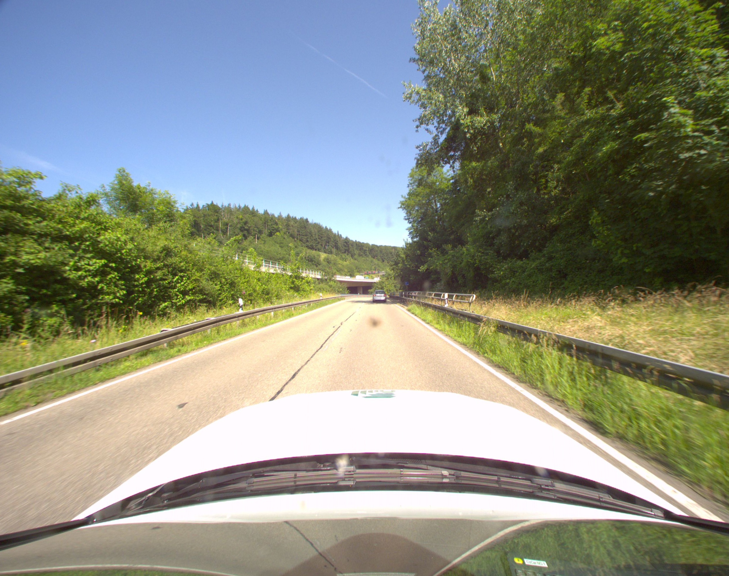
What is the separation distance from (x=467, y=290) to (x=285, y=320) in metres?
13.5

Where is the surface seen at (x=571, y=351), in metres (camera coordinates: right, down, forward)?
(3.08, 0.97, 4.15)

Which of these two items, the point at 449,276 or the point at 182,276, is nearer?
the point at 182,276

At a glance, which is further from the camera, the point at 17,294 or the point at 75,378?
the point at 17,294

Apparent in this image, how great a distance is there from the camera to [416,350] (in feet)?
22.5

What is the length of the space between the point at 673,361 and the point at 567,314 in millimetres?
3386

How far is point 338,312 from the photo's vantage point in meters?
18.8

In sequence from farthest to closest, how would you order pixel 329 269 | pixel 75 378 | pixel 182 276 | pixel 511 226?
1. pixel 329 269
2. pixel 511 226
3. pixel 182 276
4. pixel 75 378

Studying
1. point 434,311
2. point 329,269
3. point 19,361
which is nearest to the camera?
point 19,361

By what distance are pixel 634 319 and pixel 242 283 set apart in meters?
17.7

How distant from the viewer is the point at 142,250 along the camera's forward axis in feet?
31.2

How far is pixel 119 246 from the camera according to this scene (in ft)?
25.2

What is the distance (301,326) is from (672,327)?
35.3 feet

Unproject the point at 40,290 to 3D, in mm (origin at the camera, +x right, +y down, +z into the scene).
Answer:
(-7167, 78, 5930)

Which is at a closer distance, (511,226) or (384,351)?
(384,351)

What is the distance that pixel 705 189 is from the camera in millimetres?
6971

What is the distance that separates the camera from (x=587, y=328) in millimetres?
6417

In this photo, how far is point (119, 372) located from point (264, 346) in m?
3.09

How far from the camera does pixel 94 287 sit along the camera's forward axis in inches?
293

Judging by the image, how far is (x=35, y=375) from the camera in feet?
13.5

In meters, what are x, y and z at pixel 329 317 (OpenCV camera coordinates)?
(-2.34, 1.77, 15.94)

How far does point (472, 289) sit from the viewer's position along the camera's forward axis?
19926 millimetres

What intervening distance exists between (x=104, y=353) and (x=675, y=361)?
32.3 feet
